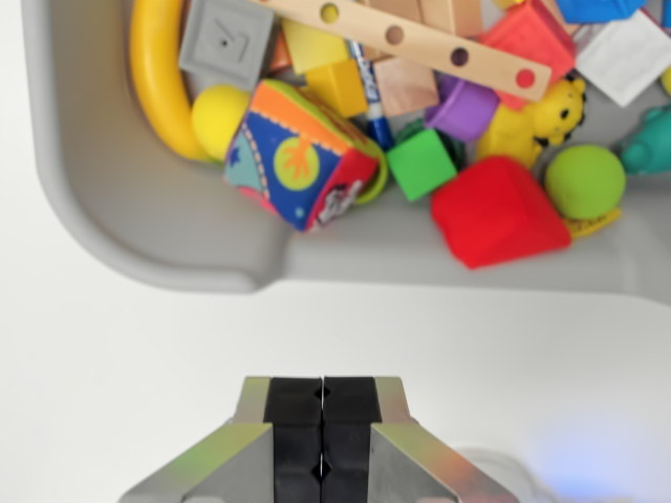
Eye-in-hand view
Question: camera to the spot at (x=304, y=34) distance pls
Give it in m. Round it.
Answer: 0.41 metres or so.

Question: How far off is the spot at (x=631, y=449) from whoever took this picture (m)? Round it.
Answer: 0.57 metres or so.

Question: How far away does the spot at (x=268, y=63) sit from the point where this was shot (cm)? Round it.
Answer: It's about 41 centimetres away.

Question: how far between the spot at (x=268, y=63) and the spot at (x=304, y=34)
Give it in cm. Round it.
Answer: 4 centimetres or so.

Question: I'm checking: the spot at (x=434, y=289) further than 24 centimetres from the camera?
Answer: Yes

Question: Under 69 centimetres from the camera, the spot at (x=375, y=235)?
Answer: Yes

